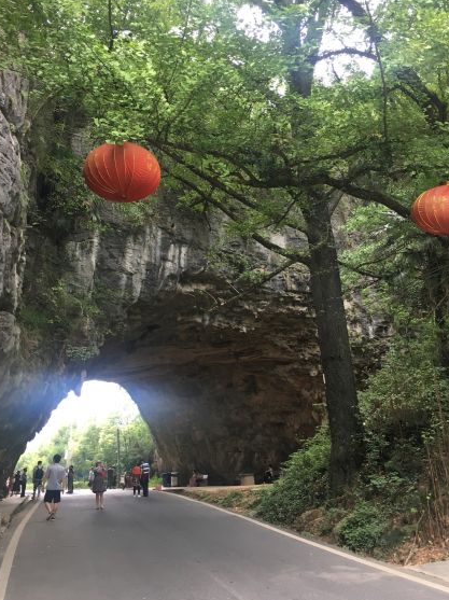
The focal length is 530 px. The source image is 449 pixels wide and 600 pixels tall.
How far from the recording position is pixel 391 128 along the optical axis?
6915 mm

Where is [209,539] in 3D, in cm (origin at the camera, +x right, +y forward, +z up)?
(-23, 833, -374)

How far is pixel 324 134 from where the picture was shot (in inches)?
270

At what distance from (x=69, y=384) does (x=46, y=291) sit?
510 centimetres

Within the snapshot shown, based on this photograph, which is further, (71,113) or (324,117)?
(71,113)

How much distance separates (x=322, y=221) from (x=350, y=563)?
599cm

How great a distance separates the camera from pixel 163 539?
858cm

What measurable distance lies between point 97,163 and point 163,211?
8882mm

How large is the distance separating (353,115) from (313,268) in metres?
3.82

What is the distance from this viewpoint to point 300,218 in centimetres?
1341

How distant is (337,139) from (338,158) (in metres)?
0.33

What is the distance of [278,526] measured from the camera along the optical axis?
31.2 ft

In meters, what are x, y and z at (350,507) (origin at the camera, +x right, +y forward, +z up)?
(1.98, 8.32, -3.27)

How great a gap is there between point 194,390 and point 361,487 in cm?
1416

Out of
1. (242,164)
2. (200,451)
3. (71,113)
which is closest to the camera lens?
(242,164)

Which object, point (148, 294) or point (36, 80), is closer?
point (36, 80)

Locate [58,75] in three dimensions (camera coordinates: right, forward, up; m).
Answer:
(-1.72, 5.44, 2.33)

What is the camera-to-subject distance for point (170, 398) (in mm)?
23654

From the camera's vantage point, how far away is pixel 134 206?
478 inches

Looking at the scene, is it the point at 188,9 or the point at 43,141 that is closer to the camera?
the point at 188,9

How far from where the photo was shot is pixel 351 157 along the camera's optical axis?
7.49m

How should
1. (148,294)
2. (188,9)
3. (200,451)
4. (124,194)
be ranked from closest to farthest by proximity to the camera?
(124,194)
(188,9)
(148,294)
(200,451)

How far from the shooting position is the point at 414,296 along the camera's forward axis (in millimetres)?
10068
